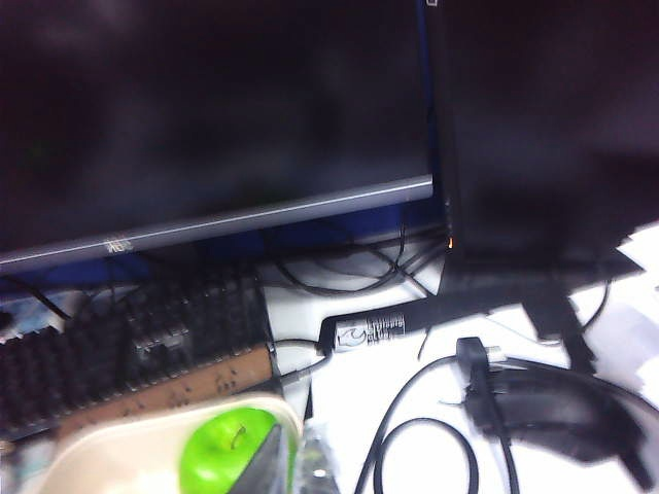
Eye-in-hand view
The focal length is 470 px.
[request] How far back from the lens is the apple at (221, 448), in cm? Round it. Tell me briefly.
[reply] I'd say 31 centimeters.
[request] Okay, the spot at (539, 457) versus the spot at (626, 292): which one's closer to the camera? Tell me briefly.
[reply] The spot at (539, 457) is closest.
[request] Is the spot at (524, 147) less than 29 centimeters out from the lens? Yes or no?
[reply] No.
